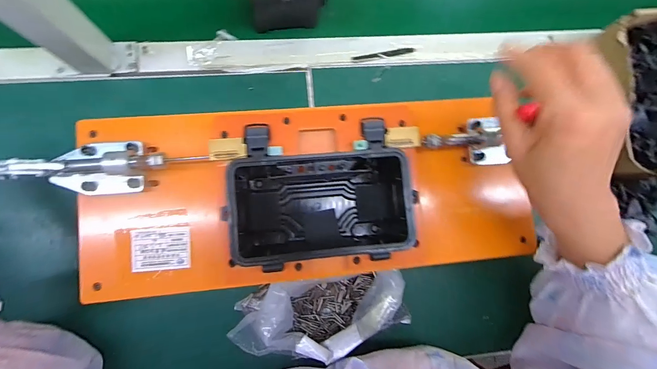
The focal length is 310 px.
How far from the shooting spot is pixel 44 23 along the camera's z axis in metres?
0.296

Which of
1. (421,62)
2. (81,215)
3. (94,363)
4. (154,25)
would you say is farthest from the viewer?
(154,25)

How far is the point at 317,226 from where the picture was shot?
0.364m

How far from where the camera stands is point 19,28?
0.950 feet

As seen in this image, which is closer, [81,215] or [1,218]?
[81,215]

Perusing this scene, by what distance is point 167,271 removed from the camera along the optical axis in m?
0.302

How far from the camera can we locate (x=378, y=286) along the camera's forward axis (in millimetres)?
365

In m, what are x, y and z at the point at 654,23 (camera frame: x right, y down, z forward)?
(0.418, -0.206, 0.395)

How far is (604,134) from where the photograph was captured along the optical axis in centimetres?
21.0

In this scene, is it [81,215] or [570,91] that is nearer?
[570,91]

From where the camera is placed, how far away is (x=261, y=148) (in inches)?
11.51

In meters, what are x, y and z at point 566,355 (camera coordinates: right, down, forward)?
(0.239, 0.172, 0.310)

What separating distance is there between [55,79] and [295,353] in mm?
452

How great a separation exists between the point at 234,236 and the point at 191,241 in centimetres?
5.7

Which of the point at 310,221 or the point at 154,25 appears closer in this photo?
the point at 310,221

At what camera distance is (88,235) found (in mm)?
297

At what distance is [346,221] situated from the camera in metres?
0.368

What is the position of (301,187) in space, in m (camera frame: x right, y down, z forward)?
(-0.032, 0.004, 0.366)

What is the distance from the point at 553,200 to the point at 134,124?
0.397m

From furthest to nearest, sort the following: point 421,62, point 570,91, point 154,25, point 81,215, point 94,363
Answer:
1. point 154,25
2. point 421,62
3. point 94,363
4. point 81,215
5. point 570,91

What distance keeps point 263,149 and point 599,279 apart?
0.320 metres

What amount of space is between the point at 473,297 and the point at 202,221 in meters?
0.353

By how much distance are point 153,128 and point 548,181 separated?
37.0 cm
